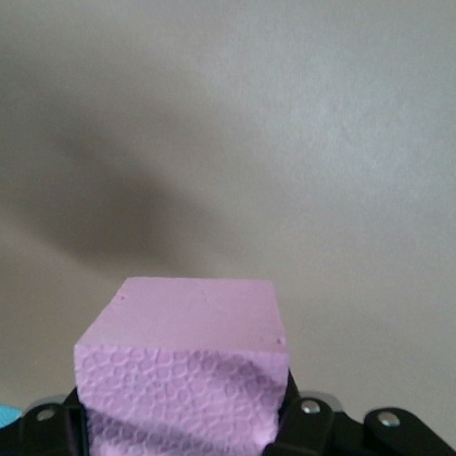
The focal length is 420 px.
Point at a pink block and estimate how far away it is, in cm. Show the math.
Position in the image: (181, 363)
Endpoints: (76, 374), (287, 374)
Size in pixels = 287 - 76 = 211 px
Actual size ≈ 5.8 cm
Distance = focal length × actual size / size in pixels = 420 × 5.8 / 211 = 11.5 cm
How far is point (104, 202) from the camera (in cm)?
30.0
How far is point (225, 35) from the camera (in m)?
0.270
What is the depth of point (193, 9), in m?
0.267
